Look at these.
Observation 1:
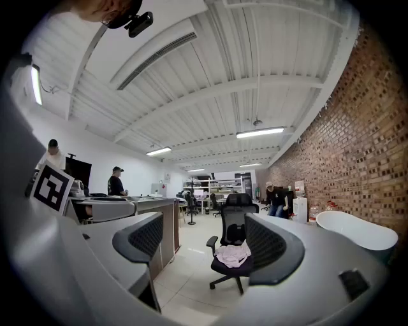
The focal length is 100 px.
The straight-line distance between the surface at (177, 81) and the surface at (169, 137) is 2.0 metres.
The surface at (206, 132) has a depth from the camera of 2.9 metres.
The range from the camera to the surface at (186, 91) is 1.5 metres.
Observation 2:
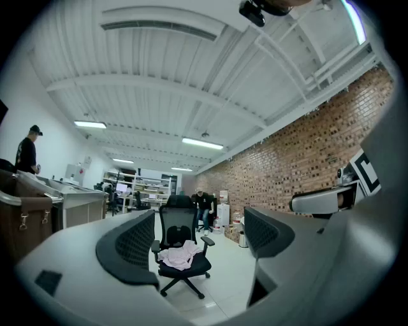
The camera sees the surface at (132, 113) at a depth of 2.0 metres.
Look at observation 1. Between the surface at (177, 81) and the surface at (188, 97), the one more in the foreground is the surface at (177, 81).
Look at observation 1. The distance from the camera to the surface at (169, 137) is 3.1 metres.
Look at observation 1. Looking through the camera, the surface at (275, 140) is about 3.2 metres away.
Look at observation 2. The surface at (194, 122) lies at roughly 2.4 metres from the camera.
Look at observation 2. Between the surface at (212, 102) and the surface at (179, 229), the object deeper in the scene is the surface at (212, 102).
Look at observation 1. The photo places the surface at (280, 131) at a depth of 1.9 metres.
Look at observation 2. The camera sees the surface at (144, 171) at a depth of 5.1 metres.
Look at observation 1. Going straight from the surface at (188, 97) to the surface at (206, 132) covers 1.4 metres.
